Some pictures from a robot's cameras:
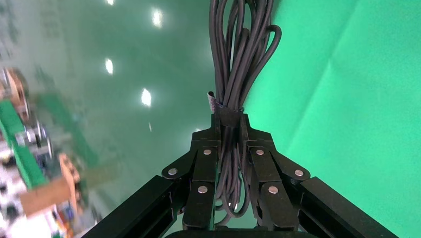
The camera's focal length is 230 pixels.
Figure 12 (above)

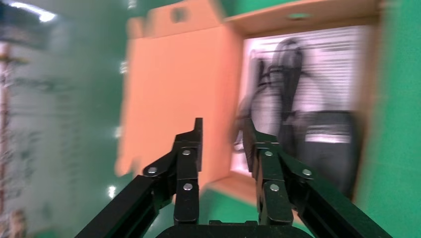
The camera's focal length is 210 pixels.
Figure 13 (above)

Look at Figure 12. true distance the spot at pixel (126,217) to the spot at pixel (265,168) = 61 millimeters
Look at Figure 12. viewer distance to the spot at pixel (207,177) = 101 millimeters
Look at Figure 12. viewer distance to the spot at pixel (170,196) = 97 millimeters
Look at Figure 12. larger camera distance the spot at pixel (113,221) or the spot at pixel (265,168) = the spot at pixel (265,168)
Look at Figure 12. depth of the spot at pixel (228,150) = 158 millimeters
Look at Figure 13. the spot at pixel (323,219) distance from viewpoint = 92 millimeters
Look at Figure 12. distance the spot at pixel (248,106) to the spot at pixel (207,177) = 238 millimeters
